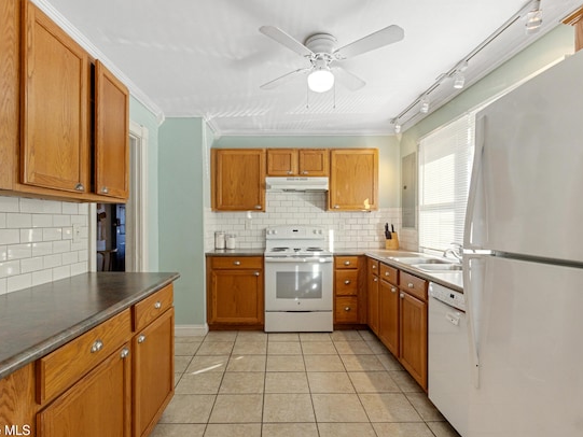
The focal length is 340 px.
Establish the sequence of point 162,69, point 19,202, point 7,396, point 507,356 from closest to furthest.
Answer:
1. point 7,396
2. point 507,356
3. point 19,202
4. point 162,69

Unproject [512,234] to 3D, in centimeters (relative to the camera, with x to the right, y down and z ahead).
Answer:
(76, 5, 119)

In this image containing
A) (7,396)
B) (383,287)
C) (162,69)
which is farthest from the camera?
(383,287)

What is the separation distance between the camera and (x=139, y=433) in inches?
65.9

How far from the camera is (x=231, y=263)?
388 cm

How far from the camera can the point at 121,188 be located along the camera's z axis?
2.18 metres

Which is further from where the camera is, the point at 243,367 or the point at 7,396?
the point at 243,367

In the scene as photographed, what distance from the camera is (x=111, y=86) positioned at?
203cm

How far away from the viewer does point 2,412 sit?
2.78 ft

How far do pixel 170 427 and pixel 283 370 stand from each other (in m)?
1.06

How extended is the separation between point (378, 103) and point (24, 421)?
3506 mm

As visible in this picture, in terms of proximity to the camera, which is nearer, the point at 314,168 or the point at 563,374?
the point at 563,374

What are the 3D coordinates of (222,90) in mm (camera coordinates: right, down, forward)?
(-641, -1179, 3083)

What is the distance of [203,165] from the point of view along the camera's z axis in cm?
375

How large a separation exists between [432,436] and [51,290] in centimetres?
234

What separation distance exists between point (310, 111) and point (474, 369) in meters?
2.94

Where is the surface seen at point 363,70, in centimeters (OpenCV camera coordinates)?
(57, -118, 271)

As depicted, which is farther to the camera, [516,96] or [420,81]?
[420,81]

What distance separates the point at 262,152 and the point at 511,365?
3486 mm

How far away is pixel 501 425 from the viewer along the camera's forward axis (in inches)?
49.8

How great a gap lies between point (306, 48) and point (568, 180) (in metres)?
1.57

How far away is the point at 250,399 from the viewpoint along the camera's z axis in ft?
7.88

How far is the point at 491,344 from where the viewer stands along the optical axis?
4.30ft
